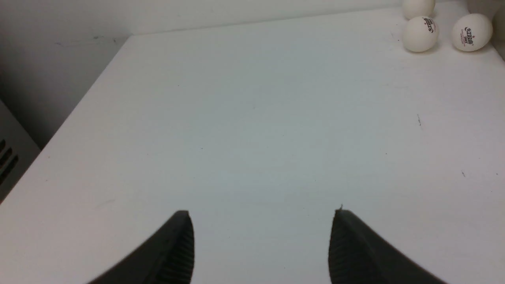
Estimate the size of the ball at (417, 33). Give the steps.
Physical span ≈ 3.8 cm
Opposite edges: (404, 30), (437, 38)
Apparent span = √((437 - 404)² + (38 - 30)²) = 34 px
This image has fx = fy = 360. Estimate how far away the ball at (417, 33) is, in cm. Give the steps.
Distance = focal length · physical span / apparent span = 360 · 3.8 / 34 = 40.2 cm
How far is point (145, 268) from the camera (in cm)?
8.0
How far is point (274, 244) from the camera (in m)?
0.263
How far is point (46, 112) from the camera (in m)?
0.720
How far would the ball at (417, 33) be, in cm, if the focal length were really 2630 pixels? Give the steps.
Distance = focal length · physical span / apparent span = 2630 · 3.8 / 34 = 293.9 cm
